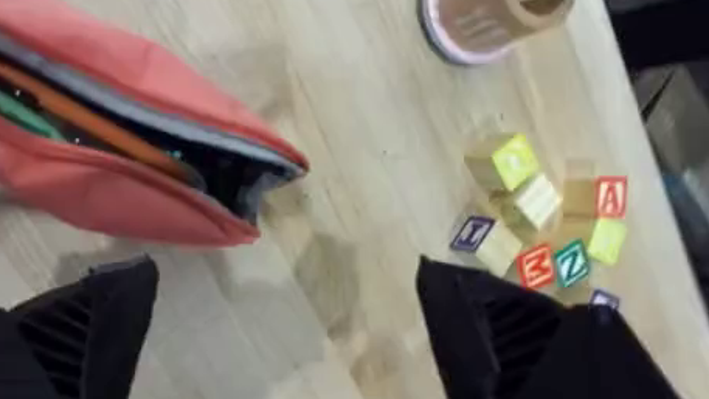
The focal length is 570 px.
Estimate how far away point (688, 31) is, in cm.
122.0
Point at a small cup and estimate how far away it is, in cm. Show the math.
Location: (475, 17)
Endpoints: (422, 14), (567, 14)
Size in the image = 567 - 422 = 145 px
Actual size ≈ 8.5 cm
Depth = focal length · actual size / size in the image = 570 · 8.5 / 145 = 33.4 cm
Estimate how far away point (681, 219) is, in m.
1.638
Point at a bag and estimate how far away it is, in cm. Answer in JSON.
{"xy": [65, 104], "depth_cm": 25.5}
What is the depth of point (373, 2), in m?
0.368
